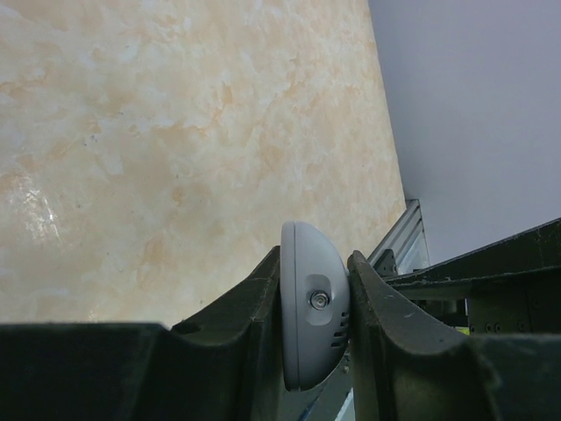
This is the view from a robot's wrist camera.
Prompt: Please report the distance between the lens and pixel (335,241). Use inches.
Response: About 19.9 in

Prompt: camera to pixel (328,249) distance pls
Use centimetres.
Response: About 10.8 cm

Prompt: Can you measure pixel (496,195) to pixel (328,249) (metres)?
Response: About 0.729 m

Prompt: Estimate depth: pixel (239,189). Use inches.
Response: About 14.4 in

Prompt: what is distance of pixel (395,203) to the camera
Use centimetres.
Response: About 69.9 cm

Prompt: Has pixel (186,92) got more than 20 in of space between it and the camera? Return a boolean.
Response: False

